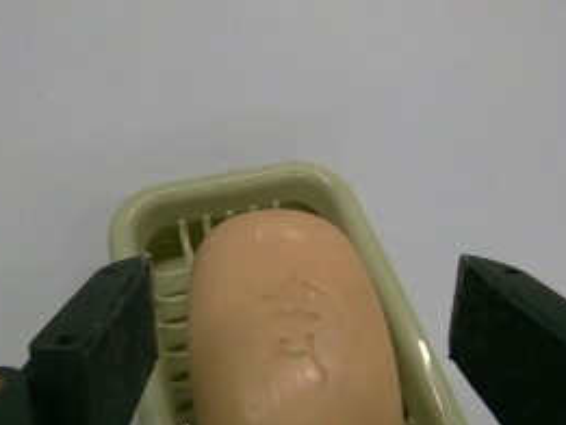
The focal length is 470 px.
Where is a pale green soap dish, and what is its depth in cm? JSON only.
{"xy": [165, 217], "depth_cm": 16.1}
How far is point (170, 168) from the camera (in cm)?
20.3
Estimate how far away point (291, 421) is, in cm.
11.1
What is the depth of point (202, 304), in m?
0.129
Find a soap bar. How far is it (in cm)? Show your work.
Location: (293, 369)
Endpoints: (192, 376), (392, 354)
Span in pixels = sqrt((392 - 192)^2 + (376 - 354)^2) = 201 px
Physical span: about 5.3 cm
Distance = focal length * physical span / span in pixels = 470 * 5.3 / 201 = 12.4 cm
